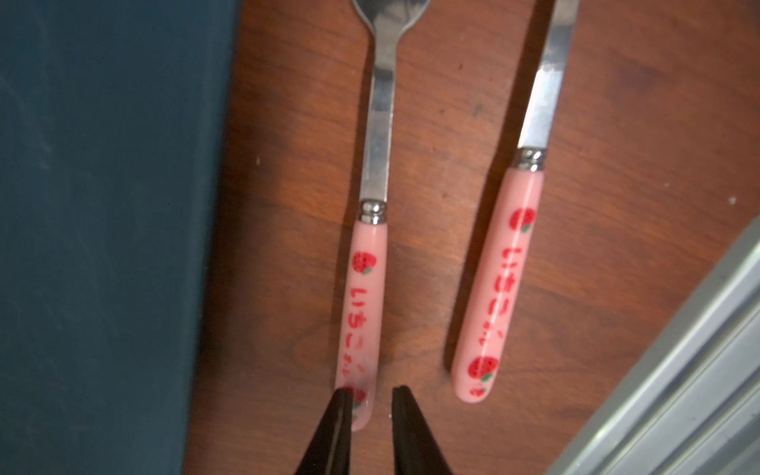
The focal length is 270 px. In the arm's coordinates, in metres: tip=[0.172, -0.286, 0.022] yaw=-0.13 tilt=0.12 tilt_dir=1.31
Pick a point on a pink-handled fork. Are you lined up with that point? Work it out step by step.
Pink-handled fork: at (363, 312)
Spot straight below the gripper: (375, 393)
Offset right in the picture ≈ -0.004 m
Offset up in the picture ≈ 0.031 m
Picture right, in the arm's axes = (cos(yaw), sin(yaw)) = (cos(-0.13), sin(-0.13)) = (0.992, -0.130)
Picture up, in the arm's axes = (-sin(yaw), cos(yaw)) = (0.130, 0.992)
Move = offset right × picture right + offset up × picture up = -0.004 × (0.992, -0.130) + 0.031 × (0.130, 0.992) = (0.000, 0.031) m
Goal = tip + move = (0.172, -0.286) + (0.000, 0.031) = (0.172, -0.255) m
Distance to move = √(0.000² + 0.031²) = 0.031 m
Lined up (within 0.02 m)? 0.031 ≥ 0.02, so no
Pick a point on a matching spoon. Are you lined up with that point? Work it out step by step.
Matching spoon: at (369, 285)
Spot straight below the gripper: (375, 393)
Offset right in the picture ≈ -0.002 m
Offset up in the picture ≈ 0.039 m
Picture right, in the arm's axes = (cos(yaw), sin(yaw)) = (cos(-0.13), sin(-0.13)) = (0.992, -0.130)
Picture up, in the arm's axes = (-sin(yaw), cos(yaw)) = (0.130, 0.992)
Move = offset right × picture right + offset up × picture up = -0.002 × (0.992, -0.130) + 0.039 × (0.130, 0.992) = (0.003, 0.039) m
Goal = tip + move = (0.172, -0.286) + (0.003, 0.039) = (0.175, -0.247) m
Distance to move = √(0.003² + 0.039²) = 0.039 m
Lined up (within 0.02 m)? 0.039 ≥ 0.02, so no
